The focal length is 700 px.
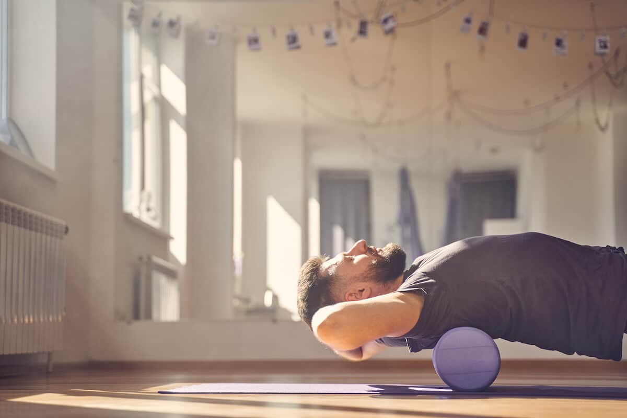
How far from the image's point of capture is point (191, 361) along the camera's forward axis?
3.86m

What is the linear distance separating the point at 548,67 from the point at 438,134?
71 centimetres

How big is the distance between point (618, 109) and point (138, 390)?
9.22ft

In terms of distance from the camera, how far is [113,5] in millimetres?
4109

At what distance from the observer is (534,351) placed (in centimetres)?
373

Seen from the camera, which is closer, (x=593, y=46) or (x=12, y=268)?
(x=12, y=268)

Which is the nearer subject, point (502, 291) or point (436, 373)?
point (502, 291)

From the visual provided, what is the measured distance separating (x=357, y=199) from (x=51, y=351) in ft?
5.64

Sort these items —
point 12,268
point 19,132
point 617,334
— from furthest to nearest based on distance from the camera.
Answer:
point 19,132, point 12,268, point 617,334

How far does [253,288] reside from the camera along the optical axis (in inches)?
152

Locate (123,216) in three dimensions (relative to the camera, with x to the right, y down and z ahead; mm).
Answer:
(-1102, 41, 4078)

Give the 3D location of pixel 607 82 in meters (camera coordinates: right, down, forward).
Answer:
(1.59, -0.68, 3.81)

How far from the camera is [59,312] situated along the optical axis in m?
3.43

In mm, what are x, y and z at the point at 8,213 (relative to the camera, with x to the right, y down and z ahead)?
(-1254, 18, 2893)

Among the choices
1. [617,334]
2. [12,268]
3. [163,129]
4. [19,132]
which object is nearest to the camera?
[617,334]

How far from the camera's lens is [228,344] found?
3.91 m

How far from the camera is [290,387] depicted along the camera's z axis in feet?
7.39

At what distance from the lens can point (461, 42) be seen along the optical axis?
4.09 m

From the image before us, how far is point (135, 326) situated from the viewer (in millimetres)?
3932

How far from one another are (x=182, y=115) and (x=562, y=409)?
3294mm

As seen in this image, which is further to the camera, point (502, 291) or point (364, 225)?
point (364, 225)

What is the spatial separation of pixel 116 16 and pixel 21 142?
1067mm

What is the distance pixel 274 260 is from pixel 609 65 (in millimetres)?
2124
